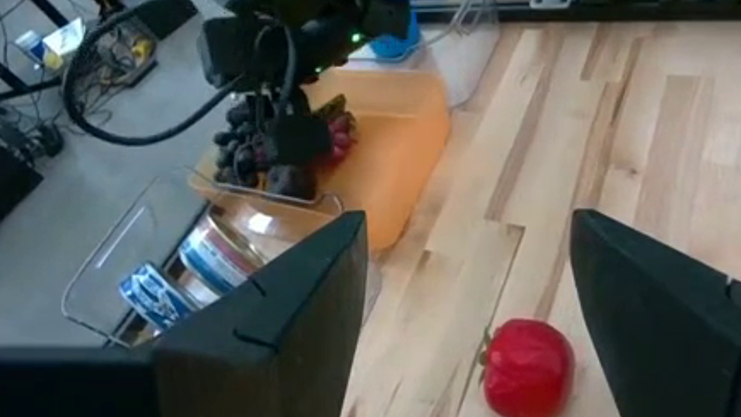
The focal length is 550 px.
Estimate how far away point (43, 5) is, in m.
3.142
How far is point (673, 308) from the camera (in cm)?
7.1
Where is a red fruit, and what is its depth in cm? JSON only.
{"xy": [528, 352], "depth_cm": 36.9}
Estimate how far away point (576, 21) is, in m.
0.657
